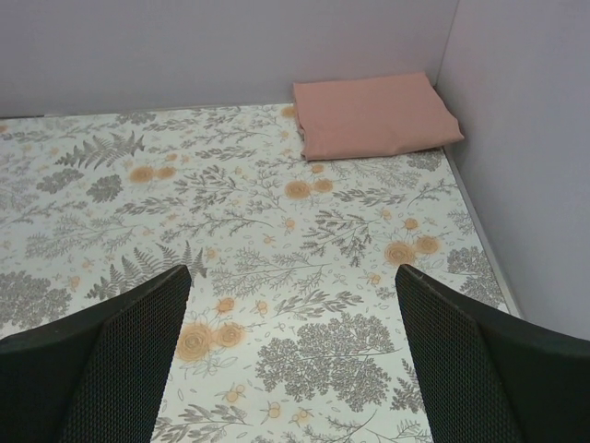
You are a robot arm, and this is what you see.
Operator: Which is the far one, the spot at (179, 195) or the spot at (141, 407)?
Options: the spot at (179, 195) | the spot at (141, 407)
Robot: the spot at (179, 195)
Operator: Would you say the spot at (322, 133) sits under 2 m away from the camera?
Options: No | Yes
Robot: Yes
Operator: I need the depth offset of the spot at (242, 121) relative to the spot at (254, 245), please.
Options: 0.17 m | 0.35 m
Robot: 0.17 m
